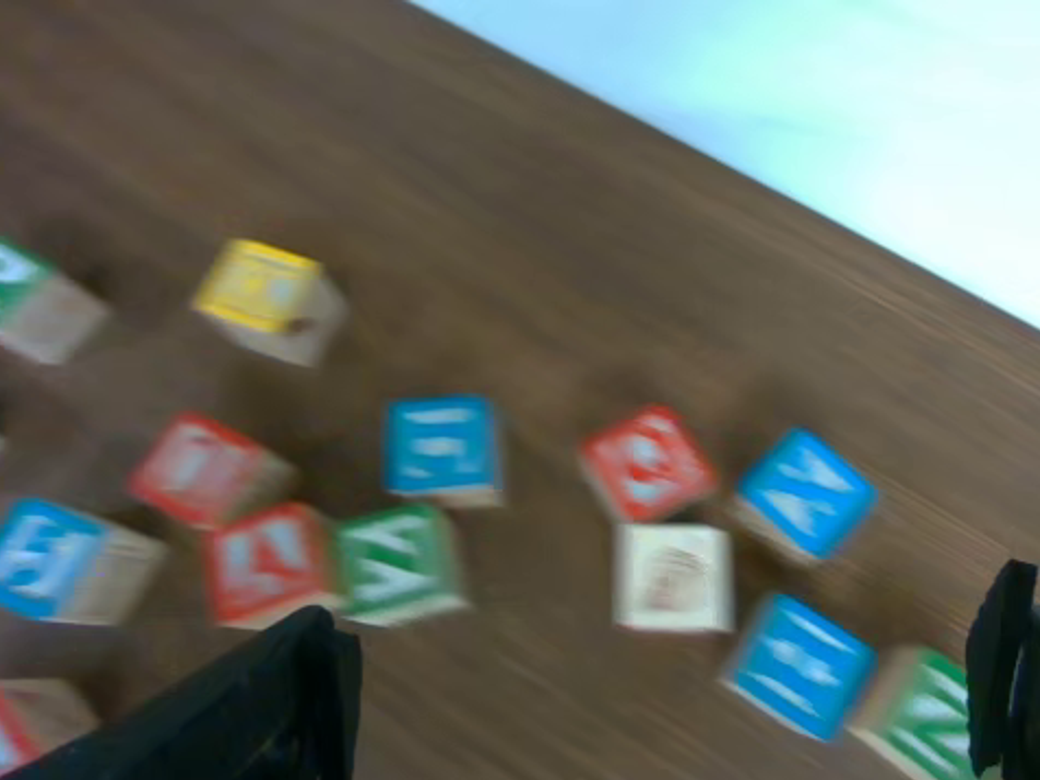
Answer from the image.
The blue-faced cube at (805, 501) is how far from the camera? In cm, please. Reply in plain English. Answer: The blue-faced cube at (805, 501) has a depth from the camera of 22.1 centimeters.
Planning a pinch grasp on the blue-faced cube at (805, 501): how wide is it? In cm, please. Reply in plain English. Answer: A gripper closing on the blue-faced cube at (805, 501) needs an opening of about 3.4 centimeters.
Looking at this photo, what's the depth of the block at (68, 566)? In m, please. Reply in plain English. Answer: The range from the camera to the block at (68, 566) is 0.213 meters.
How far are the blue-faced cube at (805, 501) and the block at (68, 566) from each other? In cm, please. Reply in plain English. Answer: The real-world distance between the blue-faced cube at (805, 501) and the block at (68, 566) is approximately 22.6 centimeters.
